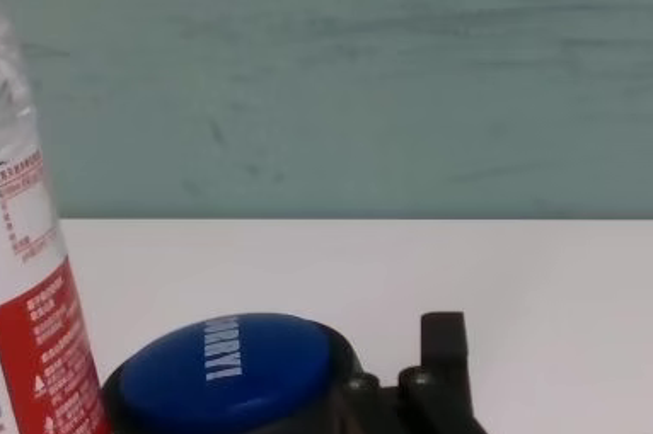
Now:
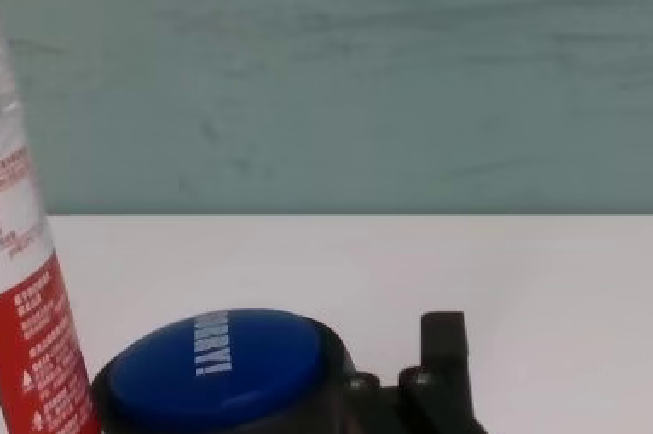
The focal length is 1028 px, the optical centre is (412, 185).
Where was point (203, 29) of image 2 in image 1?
[210, 34]
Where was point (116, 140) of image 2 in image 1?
[123, 144]
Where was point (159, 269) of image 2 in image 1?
[166, 273]
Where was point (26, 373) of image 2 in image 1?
[38, 378]
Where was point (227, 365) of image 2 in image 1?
[237, 369]
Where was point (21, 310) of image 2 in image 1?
[34, 315]
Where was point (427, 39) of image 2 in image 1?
[434, 44]
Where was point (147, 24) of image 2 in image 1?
[154, 28]
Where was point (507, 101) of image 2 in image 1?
[513, 106]
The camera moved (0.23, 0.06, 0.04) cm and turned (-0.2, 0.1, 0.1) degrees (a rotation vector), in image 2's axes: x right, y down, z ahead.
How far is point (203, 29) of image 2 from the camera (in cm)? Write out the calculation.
In image 1: (210, 34)
Lens distortion: small
With the camera's turn undone = (210, 34) rotated by (0.2, -0.1, -0.1) degrees = (208, 31)
Disparity in x = 208 − 203 = 5 px, too small to triangulate
Depth by eye ≈ 52.0 cm
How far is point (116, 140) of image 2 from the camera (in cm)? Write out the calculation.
In image 1: (123, 144)
Lens distortion: small
With the camera's turn undone = (123, 144) rotated by (0.2, -0.1, -0.1) degrees = (121, 141)
Disparity in x = 121 − 116 = 5 px, too small to triangulate
Depth by eye ≈ 55.6 cm
